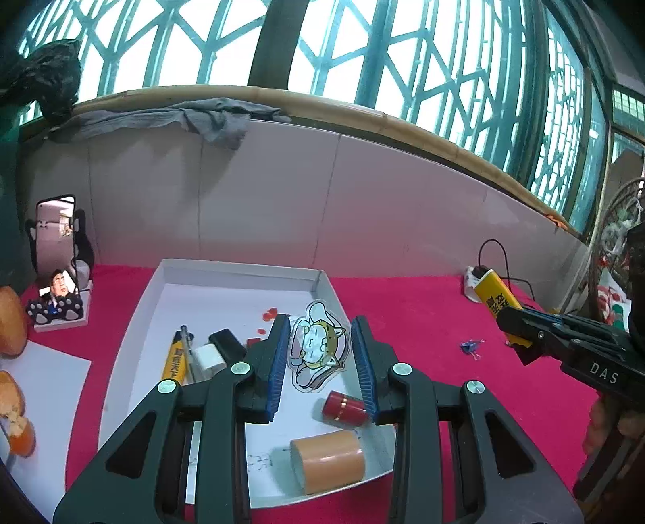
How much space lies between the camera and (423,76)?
516 millimetres

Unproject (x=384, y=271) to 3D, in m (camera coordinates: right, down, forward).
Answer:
(0.134, 0.014, 0.495)

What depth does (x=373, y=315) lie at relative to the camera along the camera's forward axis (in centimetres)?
38.7

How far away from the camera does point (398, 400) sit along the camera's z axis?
0.223 feet

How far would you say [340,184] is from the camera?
1.240ft

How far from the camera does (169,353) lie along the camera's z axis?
22.4cm

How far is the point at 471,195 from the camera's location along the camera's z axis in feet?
1.528

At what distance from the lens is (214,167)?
31.0 cm

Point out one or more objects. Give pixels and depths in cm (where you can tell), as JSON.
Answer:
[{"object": "tray", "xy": [242, 273], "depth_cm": 36.6}, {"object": "flat charm", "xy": [317, 351]}]

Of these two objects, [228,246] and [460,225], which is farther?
[460,225]

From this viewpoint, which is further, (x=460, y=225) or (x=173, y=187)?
(x=460, y=225)

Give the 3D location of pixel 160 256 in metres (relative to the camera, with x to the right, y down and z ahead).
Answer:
(-0.260, -0.013, 0.348)

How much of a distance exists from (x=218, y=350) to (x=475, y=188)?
574 millimetres

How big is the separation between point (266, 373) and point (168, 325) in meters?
0.264

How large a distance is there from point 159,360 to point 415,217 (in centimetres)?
47.5

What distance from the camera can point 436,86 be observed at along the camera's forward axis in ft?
1.786

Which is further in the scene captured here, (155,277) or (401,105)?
(401,105)

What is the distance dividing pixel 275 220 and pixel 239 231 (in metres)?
0.059
